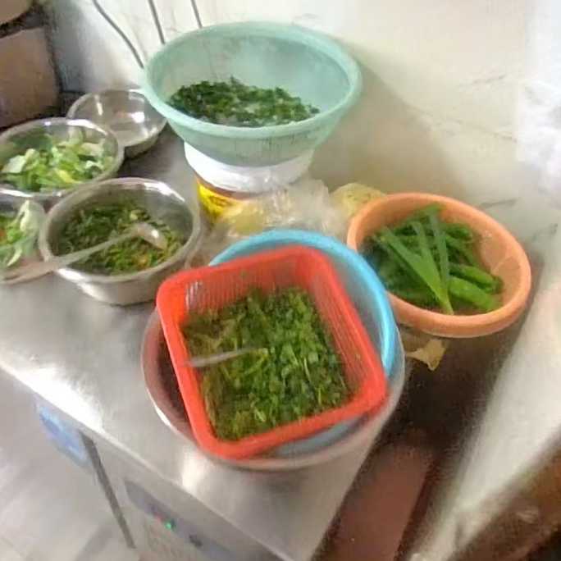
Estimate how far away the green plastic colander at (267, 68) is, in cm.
86.0
